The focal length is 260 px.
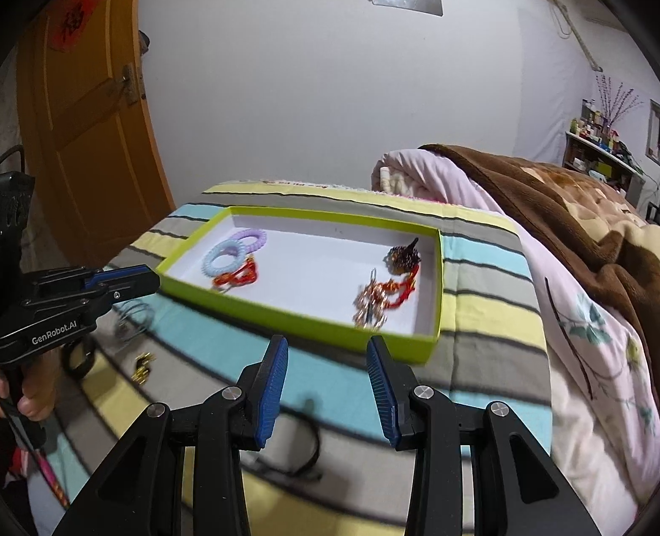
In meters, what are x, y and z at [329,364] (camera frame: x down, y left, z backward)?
(0.072, 0.000, -0.185)

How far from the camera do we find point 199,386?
17.0 cm

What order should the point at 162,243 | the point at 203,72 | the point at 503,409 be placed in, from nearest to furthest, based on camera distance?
the point at 503,409, the point at 162,243, the point at 203,72

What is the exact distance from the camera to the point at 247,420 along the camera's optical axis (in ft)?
0.221

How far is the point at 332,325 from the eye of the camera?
0.176m

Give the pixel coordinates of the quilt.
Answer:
[581,333]

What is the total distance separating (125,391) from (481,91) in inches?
70.26

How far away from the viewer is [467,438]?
0.062 meters

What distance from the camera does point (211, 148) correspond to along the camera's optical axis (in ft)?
3.630

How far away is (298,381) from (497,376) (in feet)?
0.501

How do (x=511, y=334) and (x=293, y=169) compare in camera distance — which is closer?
(x=511, y=334)

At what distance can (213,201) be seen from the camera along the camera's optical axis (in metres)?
0.444

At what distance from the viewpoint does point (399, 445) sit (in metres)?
0.064

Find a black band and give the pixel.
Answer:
(302,455)

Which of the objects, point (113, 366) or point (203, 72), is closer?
point (113, 366)

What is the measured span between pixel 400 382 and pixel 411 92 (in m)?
1.403

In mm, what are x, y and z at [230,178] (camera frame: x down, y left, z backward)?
(-466, 514, -1224)

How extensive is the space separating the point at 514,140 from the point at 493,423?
1894 millimetres

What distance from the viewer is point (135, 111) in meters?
0.640
